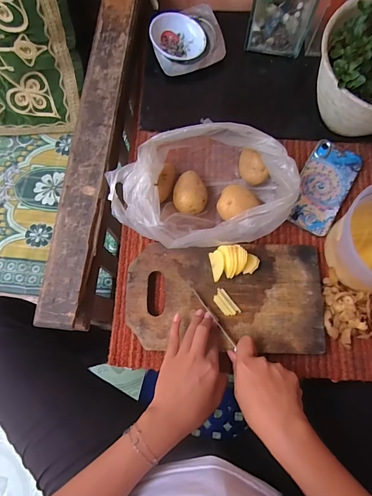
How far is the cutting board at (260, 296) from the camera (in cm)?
46.5
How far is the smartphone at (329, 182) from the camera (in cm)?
51.4
